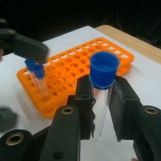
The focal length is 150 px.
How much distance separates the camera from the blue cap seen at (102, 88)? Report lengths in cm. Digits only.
8.0

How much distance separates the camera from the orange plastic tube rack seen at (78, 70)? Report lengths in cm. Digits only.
31.7

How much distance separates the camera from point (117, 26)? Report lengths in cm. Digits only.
151.3

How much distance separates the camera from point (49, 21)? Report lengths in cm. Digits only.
113.1

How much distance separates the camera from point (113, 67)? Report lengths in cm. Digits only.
7.4

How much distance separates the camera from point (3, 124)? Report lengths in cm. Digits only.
10.3

